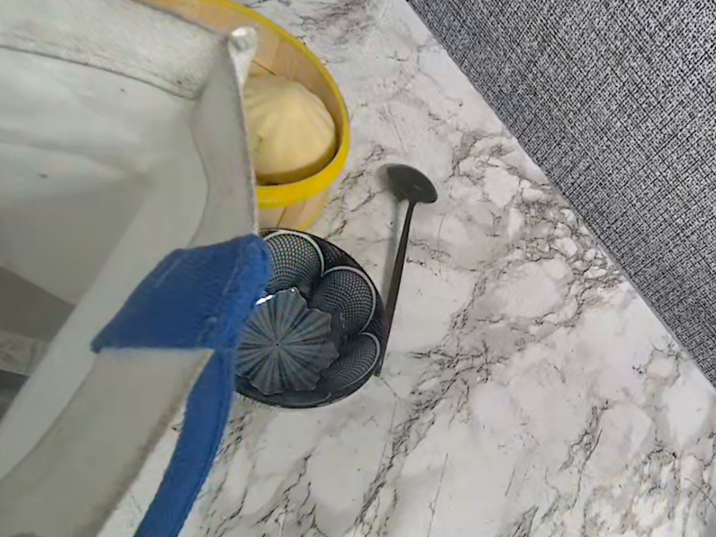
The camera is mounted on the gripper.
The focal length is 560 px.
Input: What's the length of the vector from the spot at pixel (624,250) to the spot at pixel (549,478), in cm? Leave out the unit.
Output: 35
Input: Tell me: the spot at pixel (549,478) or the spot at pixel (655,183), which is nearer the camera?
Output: spot at pixel (549,478)
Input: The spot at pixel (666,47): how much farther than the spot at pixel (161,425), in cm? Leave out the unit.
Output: 39
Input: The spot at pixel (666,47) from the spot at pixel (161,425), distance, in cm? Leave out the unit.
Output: 59
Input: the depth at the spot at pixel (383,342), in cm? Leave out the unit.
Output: 38
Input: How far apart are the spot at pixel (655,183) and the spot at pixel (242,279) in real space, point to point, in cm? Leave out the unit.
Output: 58
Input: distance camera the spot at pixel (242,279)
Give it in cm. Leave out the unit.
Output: 18
